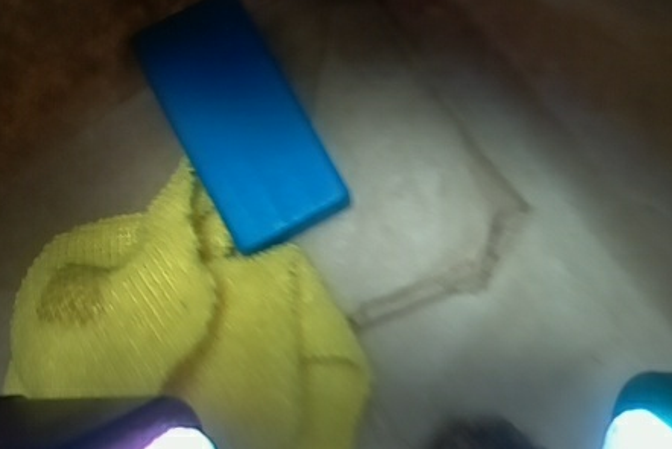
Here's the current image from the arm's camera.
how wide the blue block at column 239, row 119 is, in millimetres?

roughly 29mm

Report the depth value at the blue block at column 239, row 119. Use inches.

Somewhere near 4.7in.

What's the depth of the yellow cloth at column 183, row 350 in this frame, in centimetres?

It's 9.9cm away.

